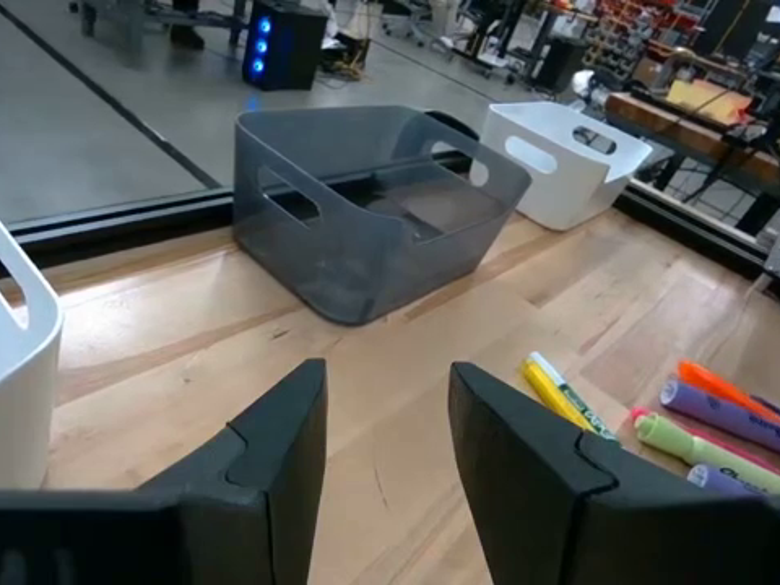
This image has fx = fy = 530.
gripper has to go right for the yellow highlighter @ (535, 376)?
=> yep
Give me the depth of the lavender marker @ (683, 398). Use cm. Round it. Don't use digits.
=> thirty-four centimetres
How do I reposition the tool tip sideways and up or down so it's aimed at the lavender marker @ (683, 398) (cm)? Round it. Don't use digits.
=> twenty-one centimetres to the right, twelve centimetres down
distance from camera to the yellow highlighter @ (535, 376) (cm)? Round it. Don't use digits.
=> thirty-three centimetres
